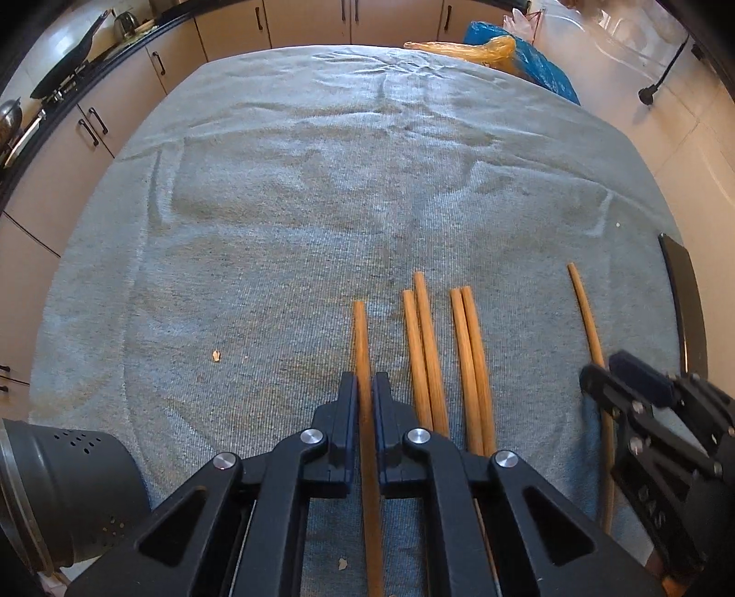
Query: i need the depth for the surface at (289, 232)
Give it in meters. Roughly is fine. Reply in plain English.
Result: Looking through the camera, the surface at (289, 232) is about 0.15m away.
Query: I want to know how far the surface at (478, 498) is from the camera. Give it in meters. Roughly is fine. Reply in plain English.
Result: The range from the camera to the surface at (478, 498) is 0.06m.
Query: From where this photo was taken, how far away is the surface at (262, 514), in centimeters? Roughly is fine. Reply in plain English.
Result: The camera sees the surface at (262, 514) at a depth of 5cm.
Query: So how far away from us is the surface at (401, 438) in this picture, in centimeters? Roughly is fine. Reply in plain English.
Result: The range from the camera to the surface at (401, 438) is 8cm.
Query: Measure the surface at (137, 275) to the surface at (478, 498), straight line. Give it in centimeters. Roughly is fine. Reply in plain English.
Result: The 3D distance between the surface at (137, 275) and the surface at (478, 498) comes to 21cm.
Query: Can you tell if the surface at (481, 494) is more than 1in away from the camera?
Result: yes
